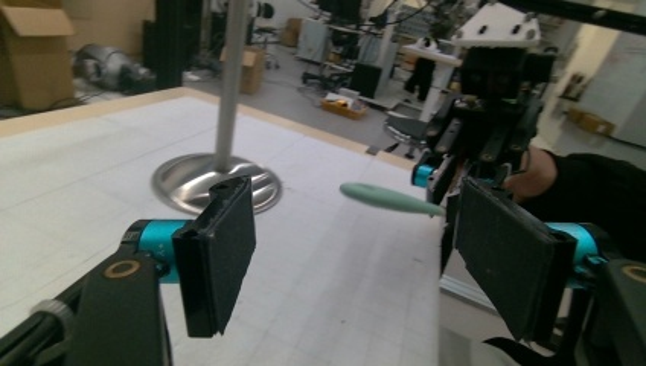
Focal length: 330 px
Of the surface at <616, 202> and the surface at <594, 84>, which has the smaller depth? That would be the surface at <616, 202>.
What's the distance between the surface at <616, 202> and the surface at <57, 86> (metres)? About 2.4m apart.
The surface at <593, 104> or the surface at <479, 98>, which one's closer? The surface at <479, 98>, by the look of it.
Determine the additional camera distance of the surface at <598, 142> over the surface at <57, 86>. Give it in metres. The surface at <598, 142> is farther by 2.1m.
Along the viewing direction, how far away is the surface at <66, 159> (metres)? The surface at <66, 159> sits about 0.4m away.
